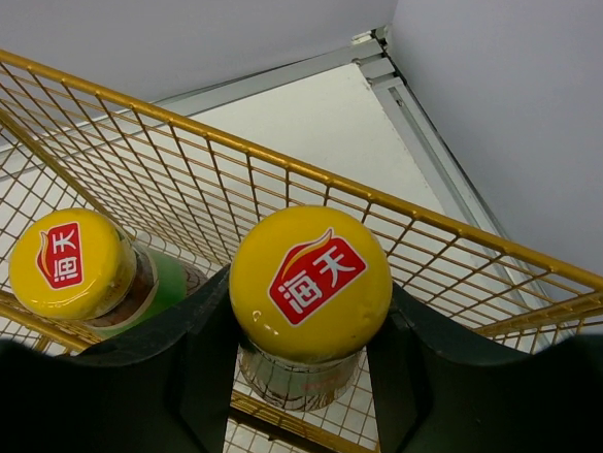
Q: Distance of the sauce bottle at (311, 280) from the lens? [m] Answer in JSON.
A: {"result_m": 0.095}
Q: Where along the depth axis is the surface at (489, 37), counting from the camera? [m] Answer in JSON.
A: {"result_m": 0.331}
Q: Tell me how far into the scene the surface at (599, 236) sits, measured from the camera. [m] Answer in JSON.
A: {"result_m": 0.307}
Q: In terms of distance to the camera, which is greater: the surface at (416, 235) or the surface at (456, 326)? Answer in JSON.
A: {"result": "surface at (416, 235)"}
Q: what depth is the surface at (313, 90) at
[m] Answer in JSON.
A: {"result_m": 0.413}
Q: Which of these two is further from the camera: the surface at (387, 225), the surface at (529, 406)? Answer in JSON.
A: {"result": "surface at (387, 225)"}
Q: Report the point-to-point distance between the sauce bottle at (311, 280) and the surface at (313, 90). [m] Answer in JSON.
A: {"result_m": 0.352}
